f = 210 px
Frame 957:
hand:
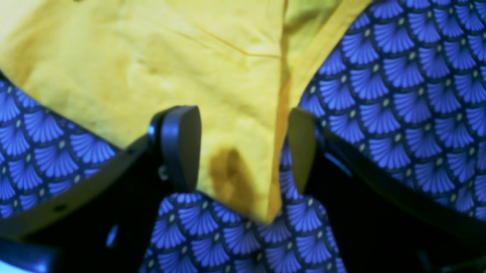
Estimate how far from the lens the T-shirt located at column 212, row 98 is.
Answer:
Approximately 156 millimetres.
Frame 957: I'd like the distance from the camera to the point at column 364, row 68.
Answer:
Approximately 167 millimetres.
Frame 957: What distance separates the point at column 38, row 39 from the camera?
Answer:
Approximately 151 millimetres.
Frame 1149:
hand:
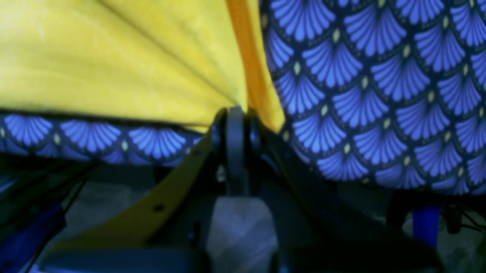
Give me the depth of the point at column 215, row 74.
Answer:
Approximately 107 millimetres.
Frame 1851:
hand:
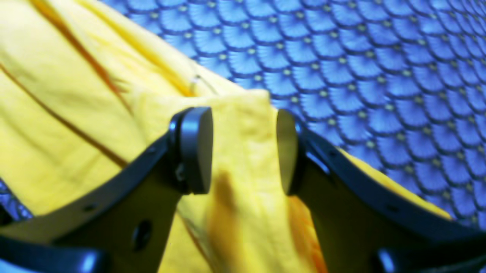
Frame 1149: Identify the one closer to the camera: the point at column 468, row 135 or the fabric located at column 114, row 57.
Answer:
The fabric located at column 114, row 57.
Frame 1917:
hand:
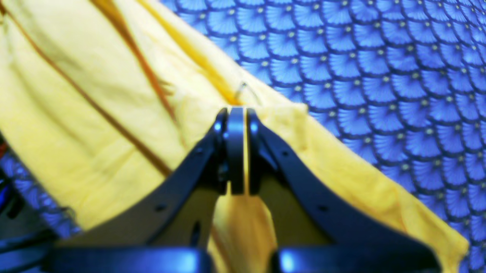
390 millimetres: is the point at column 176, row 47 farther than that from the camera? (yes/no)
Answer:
No.
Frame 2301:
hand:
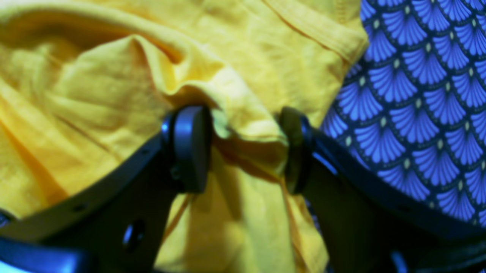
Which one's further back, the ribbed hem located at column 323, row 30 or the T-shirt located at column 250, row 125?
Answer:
The ribbed hem.
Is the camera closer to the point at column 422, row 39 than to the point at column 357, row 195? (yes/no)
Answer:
No.
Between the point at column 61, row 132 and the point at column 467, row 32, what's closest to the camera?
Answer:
The point at column 61, row 132.
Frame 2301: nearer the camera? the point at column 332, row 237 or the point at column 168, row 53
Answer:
The point at column 332, row 237.
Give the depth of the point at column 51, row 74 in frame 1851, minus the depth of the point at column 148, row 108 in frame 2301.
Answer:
50 millimetres.
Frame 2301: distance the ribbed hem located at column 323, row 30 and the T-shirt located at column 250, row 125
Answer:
Approximately 87 millimetres.
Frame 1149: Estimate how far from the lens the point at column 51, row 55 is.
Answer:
Approximately 104 millimetres.
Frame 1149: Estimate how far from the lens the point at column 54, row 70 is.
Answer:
Approximately 107 millimetres.
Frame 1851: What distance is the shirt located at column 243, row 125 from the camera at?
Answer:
Approximately 157 millimetres.
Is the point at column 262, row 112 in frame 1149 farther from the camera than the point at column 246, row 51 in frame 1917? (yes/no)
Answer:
No.
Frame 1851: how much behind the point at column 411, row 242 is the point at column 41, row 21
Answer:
Approximately 130 millimetres.
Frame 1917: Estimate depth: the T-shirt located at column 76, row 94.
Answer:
Approximately 176 millimetres.
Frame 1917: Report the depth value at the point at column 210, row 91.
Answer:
Approximately 166 millimetres.
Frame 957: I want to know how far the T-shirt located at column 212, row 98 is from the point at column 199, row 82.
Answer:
Approximately 15 millimetres.
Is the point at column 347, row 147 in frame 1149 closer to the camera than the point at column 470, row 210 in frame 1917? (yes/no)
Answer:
Yes.
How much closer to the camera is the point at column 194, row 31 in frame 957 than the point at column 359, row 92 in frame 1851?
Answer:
39 millimetres.
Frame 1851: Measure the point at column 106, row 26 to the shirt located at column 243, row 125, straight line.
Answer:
Approximately 148 millimetres.
